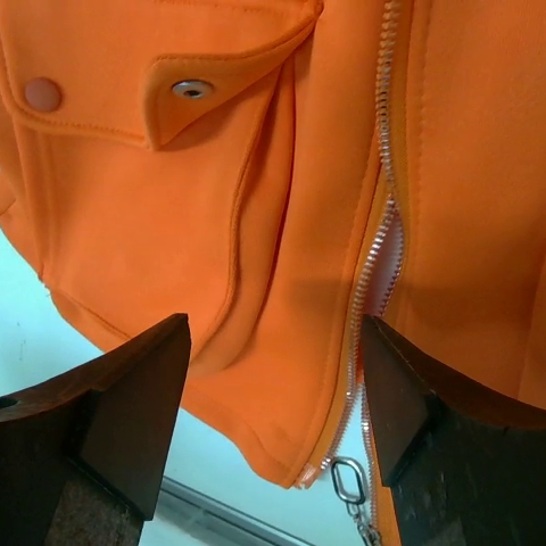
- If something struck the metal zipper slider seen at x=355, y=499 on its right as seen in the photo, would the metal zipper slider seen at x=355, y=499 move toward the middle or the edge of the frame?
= the middle
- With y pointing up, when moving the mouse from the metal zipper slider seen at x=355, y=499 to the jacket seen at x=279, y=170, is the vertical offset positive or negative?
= positive
